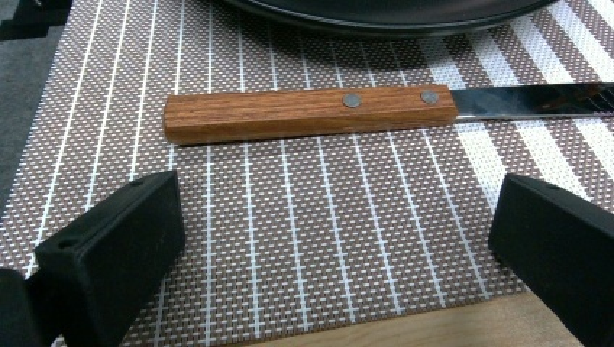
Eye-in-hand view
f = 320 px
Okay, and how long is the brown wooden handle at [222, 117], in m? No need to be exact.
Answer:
about 0.10 meters
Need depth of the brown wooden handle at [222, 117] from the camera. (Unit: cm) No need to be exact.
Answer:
about 10 centimeters
